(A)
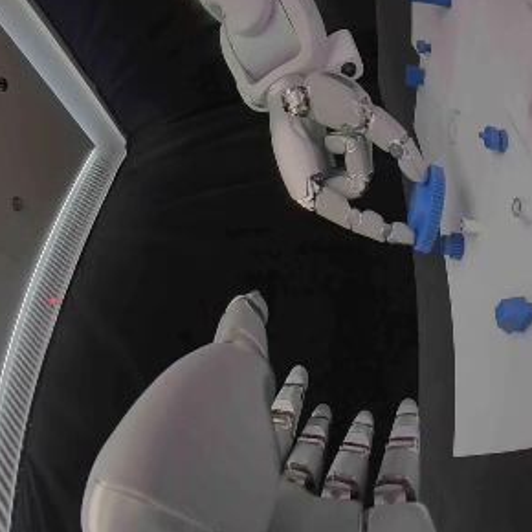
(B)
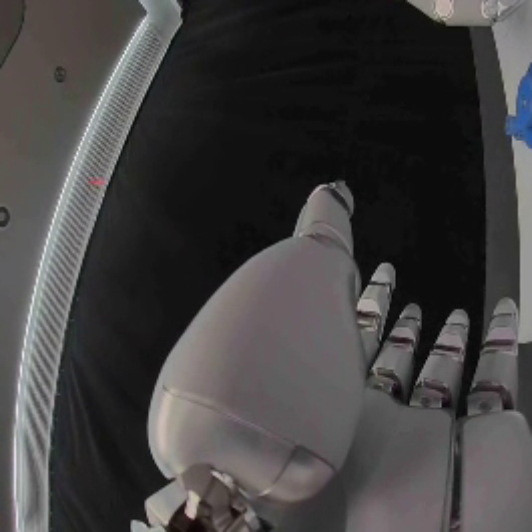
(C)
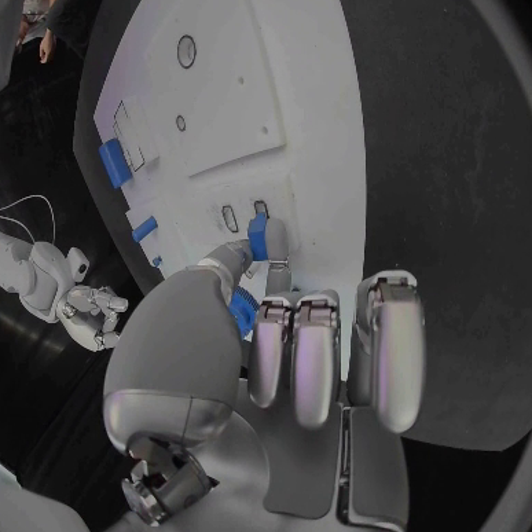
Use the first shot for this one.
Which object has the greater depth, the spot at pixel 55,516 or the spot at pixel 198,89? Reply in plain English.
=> Between the spot at pixel 198,89 and the spot at pixel 55,516, the one that lies farther from the camera is the spot at pixel 198,89.
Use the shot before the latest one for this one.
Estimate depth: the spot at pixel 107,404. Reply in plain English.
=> From the look of it, the spot at pixel 107,404 is 87.6 centimetres from the camera.
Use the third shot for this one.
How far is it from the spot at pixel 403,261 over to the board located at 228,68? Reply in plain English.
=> The distance of the spot at pixel 403,261 from the board located at 228,68 is about 15.5 centimetres.
